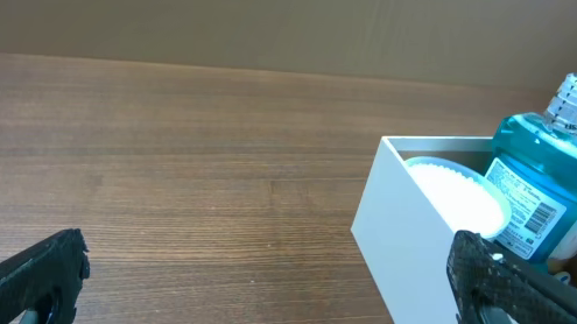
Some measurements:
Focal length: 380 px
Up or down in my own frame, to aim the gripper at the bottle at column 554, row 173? Down.
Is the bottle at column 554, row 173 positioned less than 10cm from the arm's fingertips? No.
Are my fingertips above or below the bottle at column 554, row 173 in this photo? Below.
